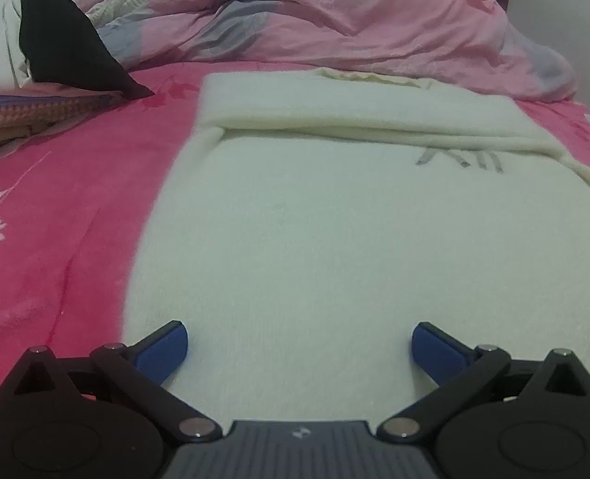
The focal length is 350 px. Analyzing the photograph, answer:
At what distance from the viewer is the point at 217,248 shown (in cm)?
18.0

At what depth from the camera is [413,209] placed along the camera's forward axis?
217 mm

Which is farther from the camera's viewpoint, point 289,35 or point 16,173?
point 289,35

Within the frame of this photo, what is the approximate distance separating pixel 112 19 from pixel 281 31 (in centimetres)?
38.8

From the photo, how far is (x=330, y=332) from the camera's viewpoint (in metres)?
0.147

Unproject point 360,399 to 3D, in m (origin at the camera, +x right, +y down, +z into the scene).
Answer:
(0.025, 0.063, 0.123)

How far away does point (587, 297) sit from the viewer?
163 mm

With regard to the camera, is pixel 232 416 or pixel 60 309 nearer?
pixel 232 416

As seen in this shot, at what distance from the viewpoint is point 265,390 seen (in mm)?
124

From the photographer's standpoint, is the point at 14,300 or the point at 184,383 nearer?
the point at 184,383

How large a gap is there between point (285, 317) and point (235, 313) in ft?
0.073

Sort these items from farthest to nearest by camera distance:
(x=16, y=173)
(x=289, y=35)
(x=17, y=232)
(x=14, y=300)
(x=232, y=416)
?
(x=289, y=35), (x=16, y=173), (x=17, y=232), (x=14, y=300), (x=232, y=416)

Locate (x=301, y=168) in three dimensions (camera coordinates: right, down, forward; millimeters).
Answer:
(5, -52, 251)

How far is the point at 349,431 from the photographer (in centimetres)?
6.0

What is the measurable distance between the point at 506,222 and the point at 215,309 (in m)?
0.200

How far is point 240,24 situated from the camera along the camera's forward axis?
53.2 centimetres

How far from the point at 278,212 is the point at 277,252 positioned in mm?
36

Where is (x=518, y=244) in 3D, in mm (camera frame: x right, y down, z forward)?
(149, 3, 196)

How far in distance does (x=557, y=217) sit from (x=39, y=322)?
364 millimetres

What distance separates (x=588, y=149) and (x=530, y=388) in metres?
0.597

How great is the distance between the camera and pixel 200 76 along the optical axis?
486 mm

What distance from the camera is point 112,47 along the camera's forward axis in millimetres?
503

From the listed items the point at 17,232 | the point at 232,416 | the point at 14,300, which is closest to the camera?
the point at 232,416
